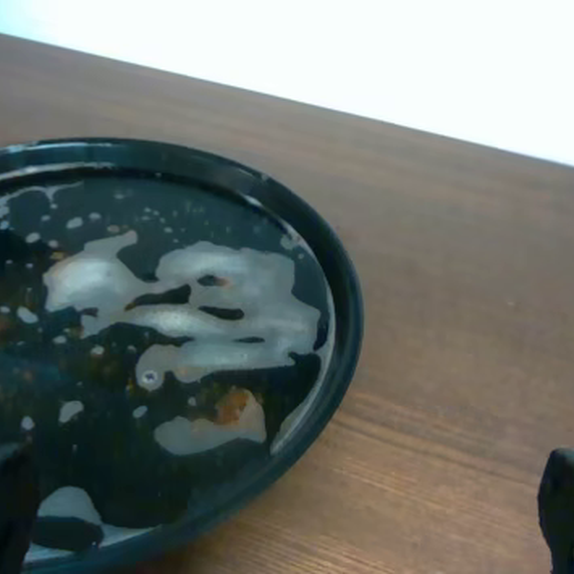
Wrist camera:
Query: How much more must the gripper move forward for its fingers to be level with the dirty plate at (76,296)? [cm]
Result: 23.4
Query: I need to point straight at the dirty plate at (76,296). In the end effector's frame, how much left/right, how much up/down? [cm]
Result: 13.8 left / 8.0 down
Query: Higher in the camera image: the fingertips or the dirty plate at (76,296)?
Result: the dirty plate at (76,296)
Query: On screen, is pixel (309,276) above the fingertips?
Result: yes
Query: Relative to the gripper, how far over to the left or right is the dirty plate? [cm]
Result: 13.8 left
